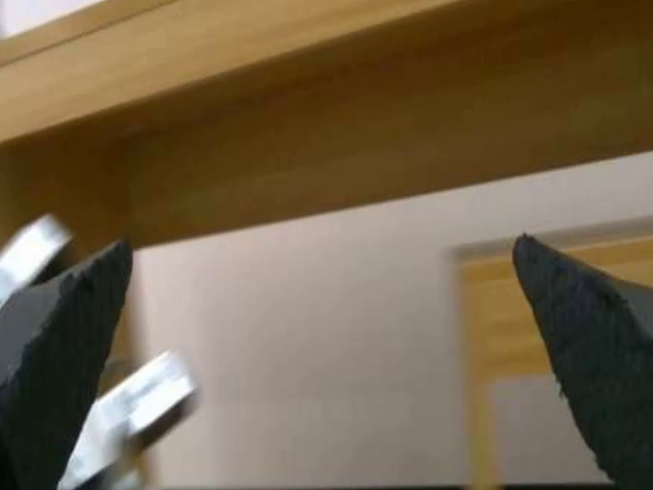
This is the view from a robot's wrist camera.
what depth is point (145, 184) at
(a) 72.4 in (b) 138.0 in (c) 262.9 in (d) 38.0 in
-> d
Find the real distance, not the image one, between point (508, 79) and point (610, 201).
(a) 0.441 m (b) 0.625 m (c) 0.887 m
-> a
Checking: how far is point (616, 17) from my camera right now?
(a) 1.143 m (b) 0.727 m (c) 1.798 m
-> b
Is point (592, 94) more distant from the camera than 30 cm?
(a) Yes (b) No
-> a
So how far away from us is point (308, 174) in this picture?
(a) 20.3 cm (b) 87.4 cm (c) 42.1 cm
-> b
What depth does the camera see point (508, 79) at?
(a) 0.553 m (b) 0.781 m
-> b
